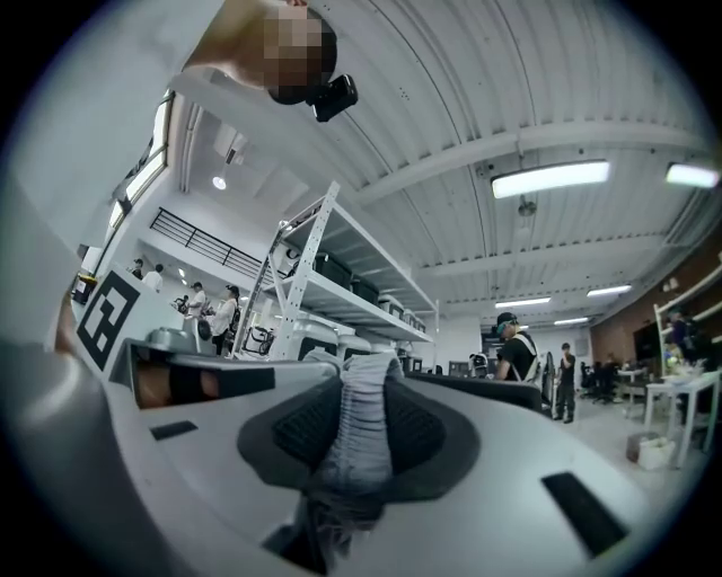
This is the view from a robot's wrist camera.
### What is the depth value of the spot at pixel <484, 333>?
5.07 m.

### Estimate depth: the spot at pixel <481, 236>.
2.14 m.

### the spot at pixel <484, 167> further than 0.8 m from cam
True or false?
True.

